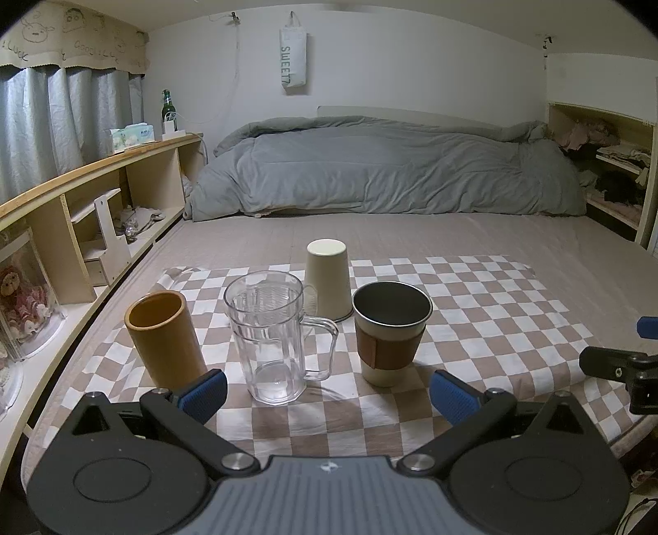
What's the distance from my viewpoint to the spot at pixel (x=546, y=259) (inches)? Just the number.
31.2
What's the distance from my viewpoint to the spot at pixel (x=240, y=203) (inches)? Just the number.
41.4
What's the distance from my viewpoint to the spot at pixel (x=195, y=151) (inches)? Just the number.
49.7
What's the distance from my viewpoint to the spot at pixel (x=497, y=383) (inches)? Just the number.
13.3
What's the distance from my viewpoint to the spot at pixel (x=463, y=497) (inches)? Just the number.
1.8
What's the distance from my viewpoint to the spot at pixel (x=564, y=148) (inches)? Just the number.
47.3
